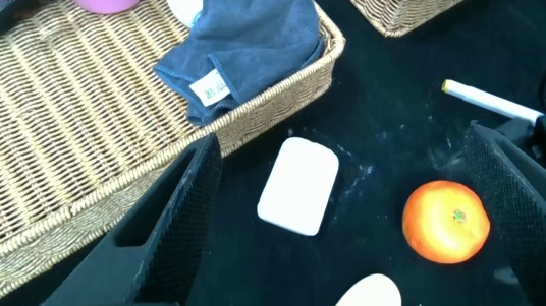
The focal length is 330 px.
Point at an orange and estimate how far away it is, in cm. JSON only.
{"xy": [445, 217], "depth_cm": 28.1}
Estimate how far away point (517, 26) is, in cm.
45.5
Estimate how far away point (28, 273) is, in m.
0.260
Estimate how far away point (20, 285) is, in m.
0.266
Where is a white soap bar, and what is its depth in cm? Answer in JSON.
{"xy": [293, 201], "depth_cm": 30.0}
